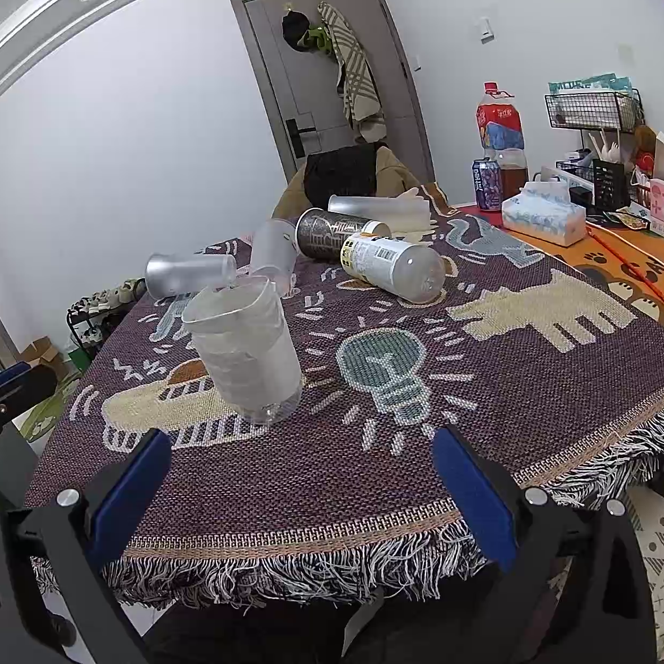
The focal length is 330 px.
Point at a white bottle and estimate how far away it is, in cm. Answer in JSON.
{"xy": [403, 269], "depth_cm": 33.1}
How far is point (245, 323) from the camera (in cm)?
20.7
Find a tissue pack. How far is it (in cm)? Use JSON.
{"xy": [543, 213], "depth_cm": 39.7}
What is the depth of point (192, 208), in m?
1.807
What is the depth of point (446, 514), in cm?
15.3
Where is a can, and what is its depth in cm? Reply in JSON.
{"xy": [322, 232], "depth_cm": 48.7}
